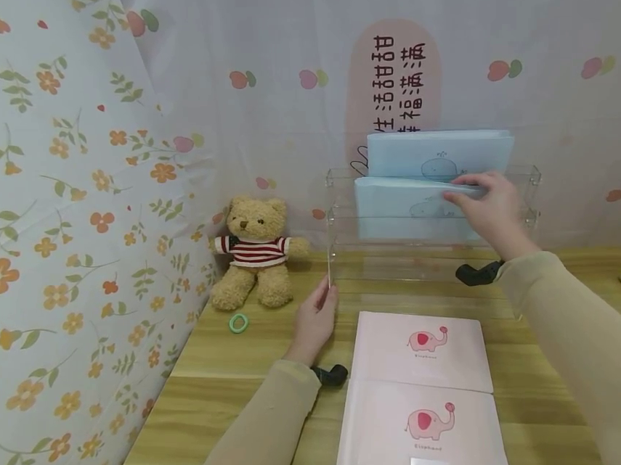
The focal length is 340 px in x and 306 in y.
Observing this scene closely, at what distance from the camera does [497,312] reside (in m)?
0.63

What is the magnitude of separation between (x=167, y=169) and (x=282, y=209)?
253 millimetres

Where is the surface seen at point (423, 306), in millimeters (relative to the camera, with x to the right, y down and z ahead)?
(225, 163, 664)

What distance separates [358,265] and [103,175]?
1.684ft

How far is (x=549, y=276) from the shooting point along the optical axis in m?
0.37

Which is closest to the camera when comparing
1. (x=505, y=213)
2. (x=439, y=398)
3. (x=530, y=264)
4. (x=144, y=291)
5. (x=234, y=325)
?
(x=530, y=264)

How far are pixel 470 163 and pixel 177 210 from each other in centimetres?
53.1

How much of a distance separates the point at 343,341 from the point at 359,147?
0.40 m

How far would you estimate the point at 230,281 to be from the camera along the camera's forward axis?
2.454ft

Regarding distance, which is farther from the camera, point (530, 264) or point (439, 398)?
point (439, 398)

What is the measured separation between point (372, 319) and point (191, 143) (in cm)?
47.6

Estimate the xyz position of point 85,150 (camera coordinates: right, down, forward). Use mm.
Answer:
(-305, -126, 498)

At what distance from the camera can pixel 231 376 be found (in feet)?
2.05

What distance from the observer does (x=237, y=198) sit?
0.77 metres

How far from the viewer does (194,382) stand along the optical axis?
0.62m

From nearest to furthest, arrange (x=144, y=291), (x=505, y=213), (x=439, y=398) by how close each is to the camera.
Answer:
(x=505, y=213), (x=439, y=398), (x=144, y=291)

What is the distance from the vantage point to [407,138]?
0.53m

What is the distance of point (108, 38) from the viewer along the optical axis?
1.565ft

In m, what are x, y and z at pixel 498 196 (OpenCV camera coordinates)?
(0.267, -0.056, 0.458)

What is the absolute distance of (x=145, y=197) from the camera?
2.010ft

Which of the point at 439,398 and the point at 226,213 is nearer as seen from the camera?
the point at 439,398

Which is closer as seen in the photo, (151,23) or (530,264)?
(530,264)

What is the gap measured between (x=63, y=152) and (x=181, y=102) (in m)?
0.18
